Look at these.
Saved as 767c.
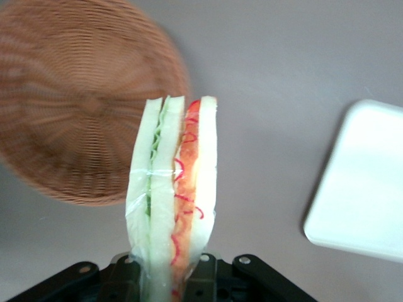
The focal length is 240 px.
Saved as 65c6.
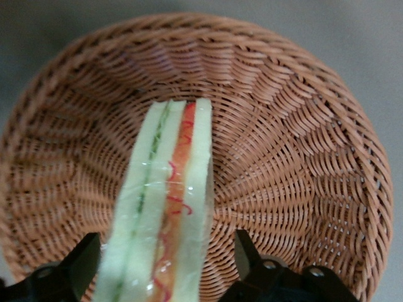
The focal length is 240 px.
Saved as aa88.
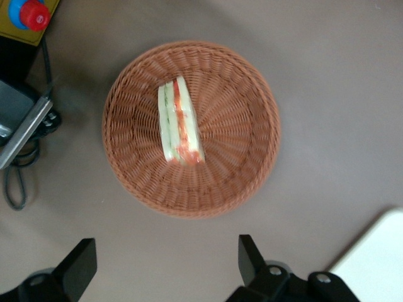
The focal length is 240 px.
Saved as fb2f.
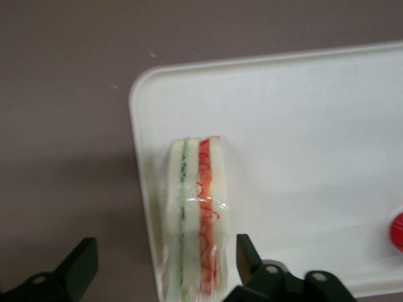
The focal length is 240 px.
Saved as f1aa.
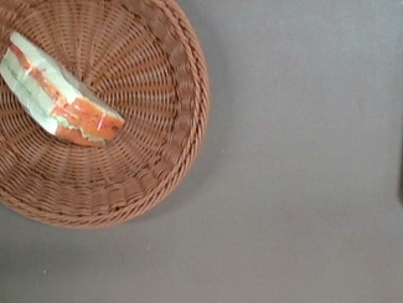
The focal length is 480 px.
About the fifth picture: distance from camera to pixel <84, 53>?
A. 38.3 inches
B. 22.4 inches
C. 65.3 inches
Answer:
B.
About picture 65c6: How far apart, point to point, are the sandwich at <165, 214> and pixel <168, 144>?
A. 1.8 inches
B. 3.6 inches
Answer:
A.
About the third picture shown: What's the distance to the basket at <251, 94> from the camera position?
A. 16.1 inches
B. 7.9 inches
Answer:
A.
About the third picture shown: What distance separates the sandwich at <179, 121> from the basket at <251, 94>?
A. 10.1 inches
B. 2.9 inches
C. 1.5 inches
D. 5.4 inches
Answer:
D.
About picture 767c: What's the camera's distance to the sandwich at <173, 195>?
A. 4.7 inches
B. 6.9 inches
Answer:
A.
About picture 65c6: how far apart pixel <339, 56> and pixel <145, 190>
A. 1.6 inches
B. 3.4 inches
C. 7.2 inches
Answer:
C.
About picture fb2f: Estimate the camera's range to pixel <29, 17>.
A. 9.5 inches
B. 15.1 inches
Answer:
A.
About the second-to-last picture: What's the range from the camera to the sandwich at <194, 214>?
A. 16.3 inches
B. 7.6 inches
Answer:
B.
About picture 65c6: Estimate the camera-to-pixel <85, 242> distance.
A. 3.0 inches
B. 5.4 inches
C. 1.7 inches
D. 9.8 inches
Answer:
B.
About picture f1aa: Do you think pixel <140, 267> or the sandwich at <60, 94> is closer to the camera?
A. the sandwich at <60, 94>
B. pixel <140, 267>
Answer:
A.
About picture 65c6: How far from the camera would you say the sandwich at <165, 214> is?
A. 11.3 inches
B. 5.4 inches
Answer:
B.
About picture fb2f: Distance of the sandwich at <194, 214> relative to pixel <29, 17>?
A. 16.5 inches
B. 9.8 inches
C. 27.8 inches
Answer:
B.
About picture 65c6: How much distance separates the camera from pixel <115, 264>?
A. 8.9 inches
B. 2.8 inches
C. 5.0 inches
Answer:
C.
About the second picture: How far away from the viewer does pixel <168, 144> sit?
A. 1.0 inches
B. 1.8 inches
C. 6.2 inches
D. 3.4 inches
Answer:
C.
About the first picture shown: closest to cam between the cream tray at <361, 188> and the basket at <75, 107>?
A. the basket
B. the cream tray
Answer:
A.
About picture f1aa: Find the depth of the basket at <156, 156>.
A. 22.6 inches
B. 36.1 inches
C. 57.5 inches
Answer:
A.
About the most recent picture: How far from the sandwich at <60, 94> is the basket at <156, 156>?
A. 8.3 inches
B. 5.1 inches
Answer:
B.
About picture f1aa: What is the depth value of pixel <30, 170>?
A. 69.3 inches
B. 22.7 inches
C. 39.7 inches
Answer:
B.
